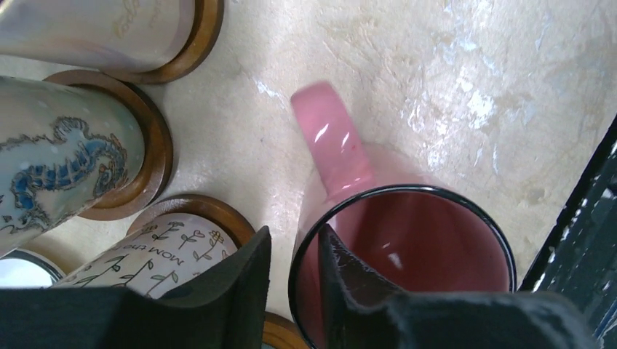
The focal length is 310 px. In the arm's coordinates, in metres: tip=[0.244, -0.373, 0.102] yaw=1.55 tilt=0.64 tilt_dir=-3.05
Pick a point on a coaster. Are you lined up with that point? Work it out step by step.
Coaster: pixel (125, 201)
Spot straight below the gripper: (310, 191)
Gap right in the image ~ -0.137 m
Gap up in the image ~ -0.010 m
Image right, in the arm's axes = (cos(yaw), sin(yaw)) = (cos(1.55), sin(1.55)) = (0.021, 1.000)
Image up, in the arm's axes = (-sin(yaw), cos(yaw)) = (-1.000, 0.021)
Move = gap right * image right + gap up * image up = -0.137 * (0.021, 1.000) + (-0.010) * (-1.000, 0.021) = (0.007, -0.137) m
Target = tip + move = (0.244, -0.373) + (0.007, -0.137) = (0.251, -0.510) m
Distance to move = sqrt(0.007**2 + (-0.137)**2) = 0.137 m
Lined up (within 0.02 m)? 0.137 >= 0.02, so no
